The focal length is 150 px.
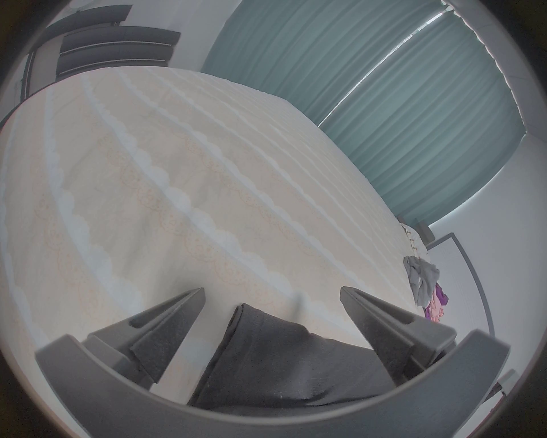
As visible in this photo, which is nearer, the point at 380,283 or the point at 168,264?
the point at 168,264

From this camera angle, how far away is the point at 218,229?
122 millimetres

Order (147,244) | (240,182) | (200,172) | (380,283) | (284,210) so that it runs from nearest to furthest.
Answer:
(147,244) < (200,172) < (240,182) < (284,210) < (380,283)

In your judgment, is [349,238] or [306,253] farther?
[349,238]

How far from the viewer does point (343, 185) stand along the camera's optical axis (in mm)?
423

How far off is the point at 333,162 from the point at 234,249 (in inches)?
20.33

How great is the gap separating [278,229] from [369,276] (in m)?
0.207

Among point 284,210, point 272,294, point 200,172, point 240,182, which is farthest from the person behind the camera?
point 284,210

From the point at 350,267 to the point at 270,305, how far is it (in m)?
0.160

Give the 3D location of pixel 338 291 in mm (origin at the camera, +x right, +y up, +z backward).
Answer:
(83, -93, -167)

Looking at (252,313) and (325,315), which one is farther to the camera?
(325,315)

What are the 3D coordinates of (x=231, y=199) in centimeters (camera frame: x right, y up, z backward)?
(-4.3, 2.0, -14.8)

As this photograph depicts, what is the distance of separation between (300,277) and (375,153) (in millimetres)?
1610

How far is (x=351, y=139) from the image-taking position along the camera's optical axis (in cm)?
122.8

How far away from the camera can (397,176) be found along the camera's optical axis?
3.982 ft

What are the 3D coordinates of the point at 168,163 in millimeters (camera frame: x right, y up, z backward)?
(-102, 54, -121)

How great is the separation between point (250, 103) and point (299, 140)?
187 millimetres

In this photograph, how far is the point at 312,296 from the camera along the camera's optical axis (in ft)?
0.463

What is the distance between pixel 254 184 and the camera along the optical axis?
0.594ft

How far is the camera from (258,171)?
0.201 m

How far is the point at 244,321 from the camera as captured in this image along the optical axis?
0.295 ft

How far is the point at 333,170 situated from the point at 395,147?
51.03 inches

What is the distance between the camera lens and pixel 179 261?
9.1 cm
